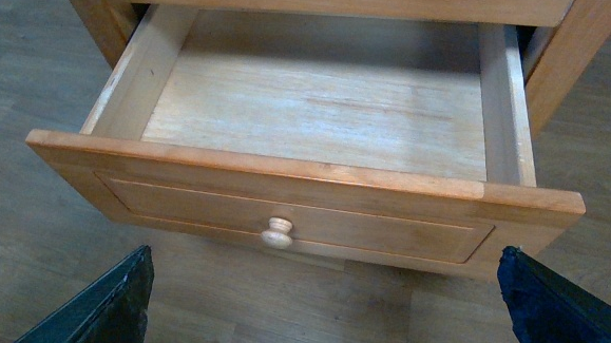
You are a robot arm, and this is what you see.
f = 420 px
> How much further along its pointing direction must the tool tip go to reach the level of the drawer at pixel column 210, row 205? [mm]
194 millimeters
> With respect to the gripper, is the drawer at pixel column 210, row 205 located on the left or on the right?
Left
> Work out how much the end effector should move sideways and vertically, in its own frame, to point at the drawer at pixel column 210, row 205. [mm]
Left by 66 millimeters and down by 126 millimeters
